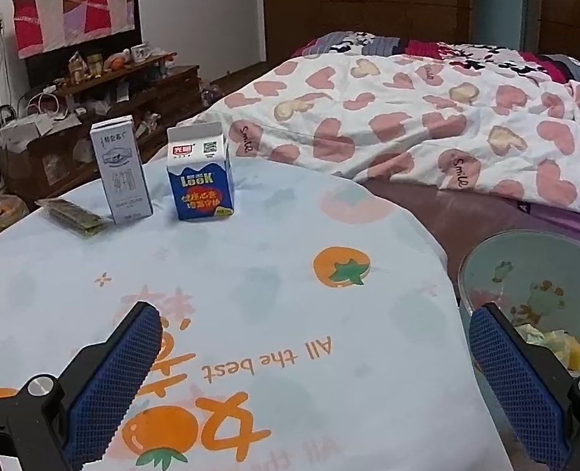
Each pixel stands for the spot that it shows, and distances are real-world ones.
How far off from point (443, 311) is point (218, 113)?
0.89m

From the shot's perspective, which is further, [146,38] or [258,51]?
[258,51]

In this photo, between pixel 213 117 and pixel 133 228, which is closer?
pixel 133 228

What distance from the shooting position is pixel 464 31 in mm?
2636

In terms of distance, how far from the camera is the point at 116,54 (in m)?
1.94

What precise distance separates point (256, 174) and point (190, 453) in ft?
1.31

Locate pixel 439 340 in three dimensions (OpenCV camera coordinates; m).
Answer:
(0.118, 0.086, 0.284)

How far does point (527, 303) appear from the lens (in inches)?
17.71

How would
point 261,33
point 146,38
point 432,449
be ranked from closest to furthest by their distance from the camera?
1. point 432,449
2. point 146,38
3. point 261,33

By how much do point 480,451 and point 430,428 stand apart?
0.148 ft

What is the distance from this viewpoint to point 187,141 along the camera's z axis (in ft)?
1.48

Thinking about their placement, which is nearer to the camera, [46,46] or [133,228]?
[133,228]

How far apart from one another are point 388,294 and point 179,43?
3151 mm

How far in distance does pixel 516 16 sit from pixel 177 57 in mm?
3373

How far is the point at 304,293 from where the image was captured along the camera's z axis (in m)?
0.35

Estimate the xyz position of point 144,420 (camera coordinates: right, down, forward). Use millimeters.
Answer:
(-109, 139, 248)

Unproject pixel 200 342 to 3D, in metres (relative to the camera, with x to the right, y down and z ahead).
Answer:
(-0.076, 0.092, 0.312)

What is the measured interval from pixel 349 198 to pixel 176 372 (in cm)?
28.7

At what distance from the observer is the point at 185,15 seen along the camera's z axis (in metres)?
2.79

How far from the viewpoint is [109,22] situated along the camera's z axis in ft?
6.41

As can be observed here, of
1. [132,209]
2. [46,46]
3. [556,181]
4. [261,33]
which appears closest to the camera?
[132,209]

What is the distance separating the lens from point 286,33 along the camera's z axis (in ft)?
12.51

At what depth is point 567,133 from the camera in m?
0.78
